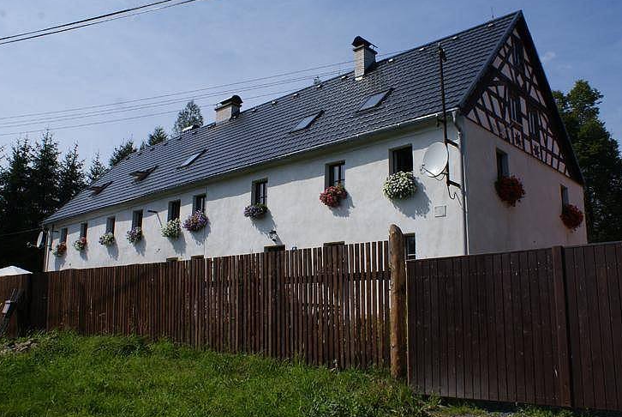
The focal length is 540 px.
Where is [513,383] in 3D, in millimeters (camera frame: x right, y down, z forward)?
(2236, 1934, 5984)

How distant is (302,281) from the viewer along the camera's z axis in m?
8.54

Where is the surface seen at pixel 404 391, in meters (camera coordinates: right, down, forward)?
(1.13, 2.20, 6.51)

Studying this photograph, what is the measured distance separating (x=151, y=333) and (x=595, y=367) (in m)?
8.21

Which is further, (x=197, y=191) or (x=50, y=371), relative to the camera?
(x=197, y=191)

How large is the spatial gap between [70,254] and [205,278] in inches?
739

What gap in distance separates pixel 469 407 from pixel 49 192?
37.7 meters

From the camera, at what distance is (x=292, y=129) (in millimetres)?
17737

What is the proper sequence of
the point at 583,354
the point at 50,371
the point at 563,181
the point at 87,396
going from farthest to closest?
the point at 563,181 > the point at 50,371 > the point at 87,396 > the point at 583,354

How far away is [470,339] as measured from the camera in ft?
21.0

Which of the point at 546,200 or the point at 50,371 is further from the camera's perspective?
the point at 546,200

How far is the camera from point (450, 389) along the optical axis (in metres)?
6.43

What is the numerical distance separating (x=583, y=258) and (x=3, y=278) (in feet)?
48.8

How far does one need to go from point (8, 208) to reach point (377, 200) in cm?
3059

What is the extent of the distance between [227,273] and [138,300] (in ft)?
8.95

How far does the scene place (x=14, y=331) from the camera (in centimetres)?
1318

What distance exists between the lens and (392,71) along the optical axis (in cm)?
1717

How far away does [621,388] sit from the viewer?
529 cm

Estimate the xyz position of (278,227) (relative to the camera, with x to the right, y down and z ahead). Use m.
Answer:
(-0.96, 0.57, 16.04)

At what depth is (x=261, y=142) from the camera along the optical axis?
60.3 ft

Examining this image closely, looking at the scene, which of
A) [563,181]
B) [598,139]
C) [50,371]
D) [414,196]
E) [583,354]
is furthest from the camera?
[598,139]

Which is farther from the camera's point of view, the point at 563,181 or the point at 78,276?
the point at 563,181

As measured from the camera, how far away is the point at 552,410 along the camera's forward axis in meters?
5.73
